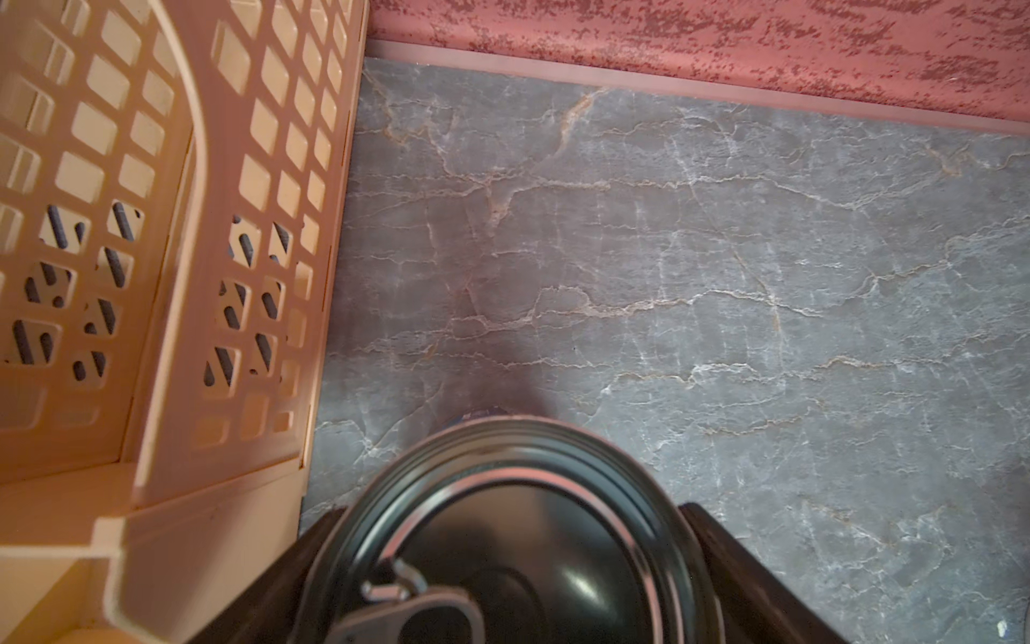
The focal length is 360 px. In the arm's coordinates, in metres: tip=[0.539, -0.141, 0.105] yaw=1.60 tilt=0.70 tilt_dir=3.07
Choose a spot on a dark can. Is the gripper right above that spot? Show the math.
Dark can: at (508, 557)
Going straight down, the gripper lands at: (511, 524)
Gap right in the image ≈ -0.002 m
Gap up in the image ≈ -0.002 m
Image right, in the arm's axes = (cos(yaw), sin(yaw)) = (cos(1.60), sin(1.60)) = (-0.029, 1.000)
Image up, in the arm's axes = (-sin(yaw), cos(yaw)) = (-1.000, -0.029)
Move = gap right × image right + gap up × image up = -0.002 × (-0.029, 1.000) + (-0.002) × (-1.000, -0.029) = (0.002, -0.002) m
New position = tip + move = (0.539, -0.141) + (0.002, -0.002) = (0.541, -0.143) m
Length of the move = √(0.002² + (-0.002)²) = 0.003 m
Lined up (within 0.02 m)? 0.003 < 0.02, so yes
